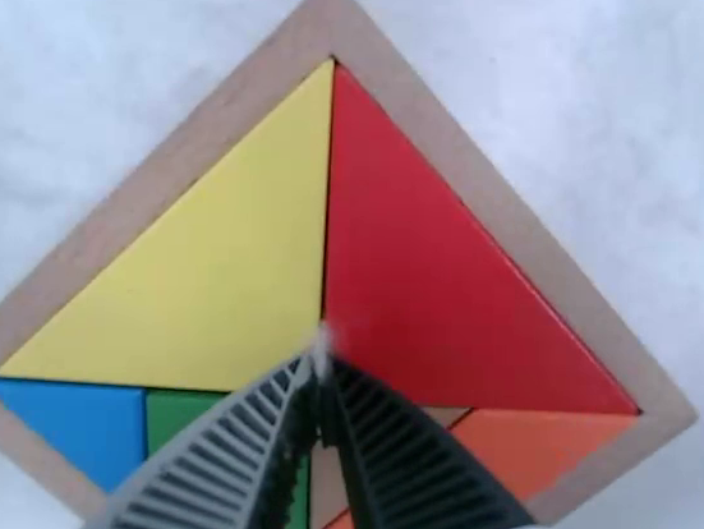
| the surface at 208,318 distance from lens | 12 centimetres. |
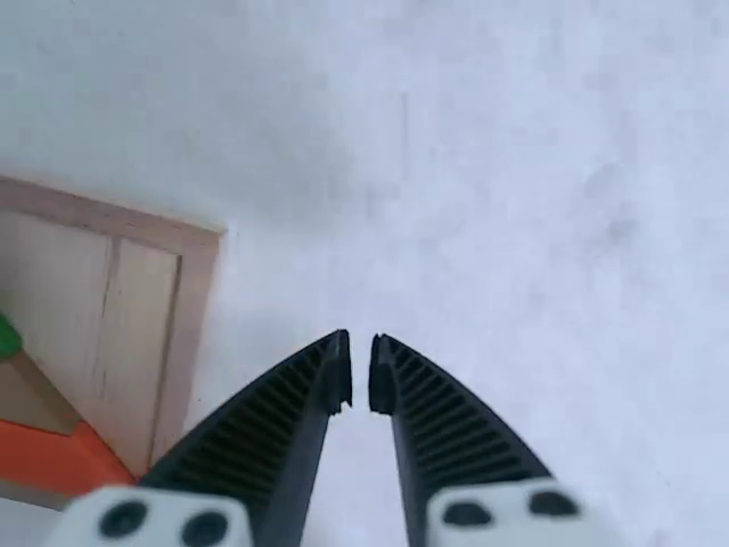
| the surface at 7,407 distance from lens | 17 centimetres. |
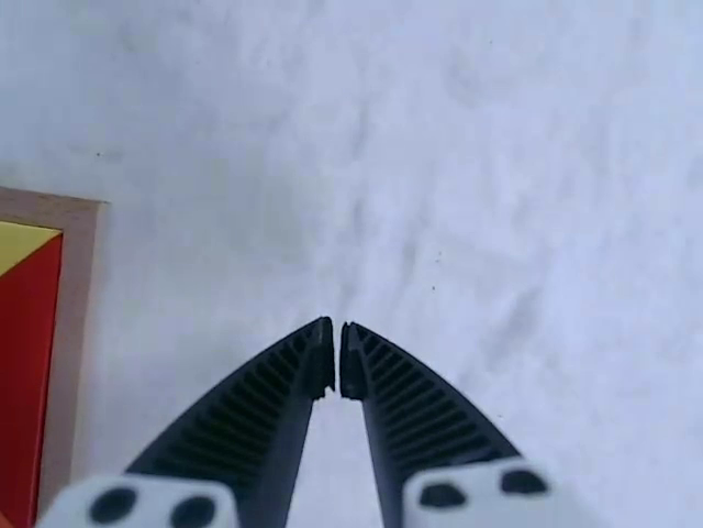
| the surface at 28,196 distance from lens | 15 centimetres. |
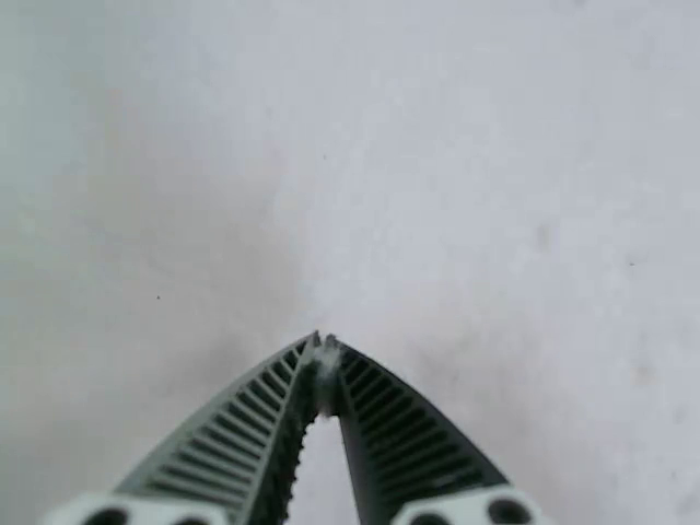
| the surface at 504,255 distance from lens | 16 centimetres. |
